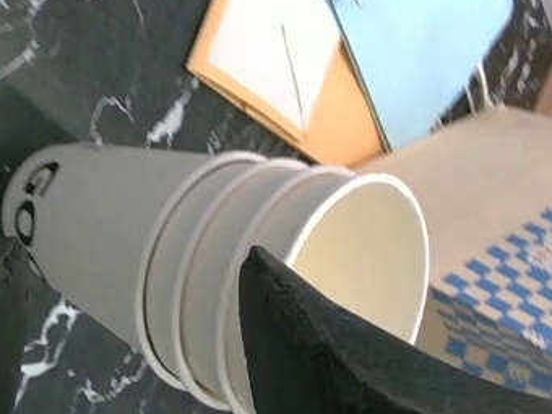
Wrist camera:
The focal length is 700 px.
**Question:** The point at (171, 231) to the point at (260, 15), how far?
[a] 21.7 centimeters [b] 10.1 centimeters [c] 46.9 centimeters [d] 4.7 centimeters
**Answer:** [a] 21.7 centimeters

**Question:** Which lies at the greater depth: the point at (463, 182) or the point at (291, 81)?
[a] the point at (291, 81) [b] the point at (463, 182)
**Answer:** [b] the point at (463, 182)

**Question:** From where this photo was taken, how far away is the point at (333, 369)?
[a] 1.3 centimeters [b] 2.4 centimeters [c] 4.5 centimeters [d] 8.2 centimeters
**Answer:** [d] 8.2 centimeters

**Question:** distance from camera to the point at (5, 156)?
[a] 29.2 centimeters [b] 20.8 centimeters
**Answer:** [a] 29.2 centimeters

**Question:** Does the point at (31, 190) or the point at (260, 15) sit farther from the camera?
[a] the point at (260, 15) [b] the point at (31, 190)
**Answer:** [a] the point at (260, 15)

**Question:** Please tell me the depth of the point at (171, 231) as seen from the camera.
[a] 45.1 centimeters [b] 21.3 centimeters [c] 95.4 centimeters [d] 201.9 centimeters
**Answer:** [b] 21.3 centimeters

